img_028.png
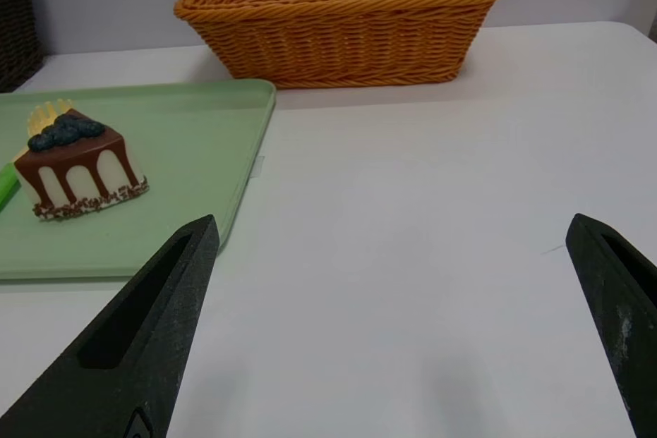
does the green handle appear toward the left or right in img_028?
Left
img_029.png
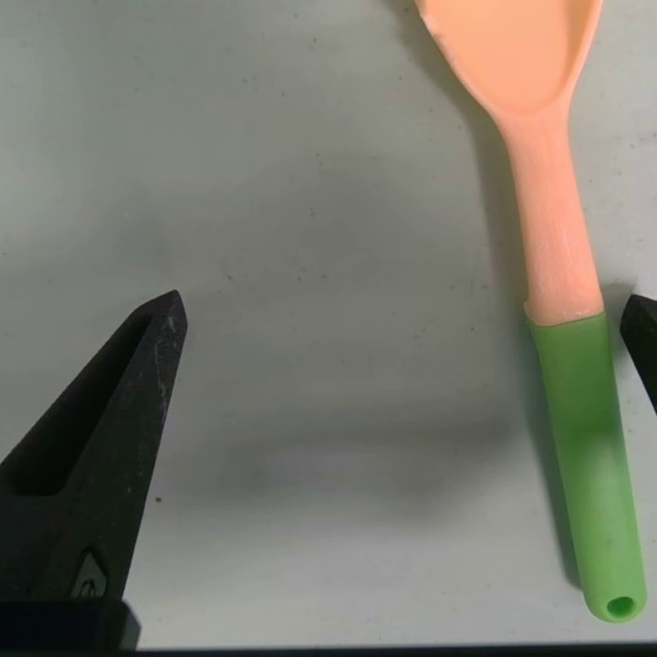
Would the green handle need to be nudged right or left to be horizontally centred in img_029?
Left
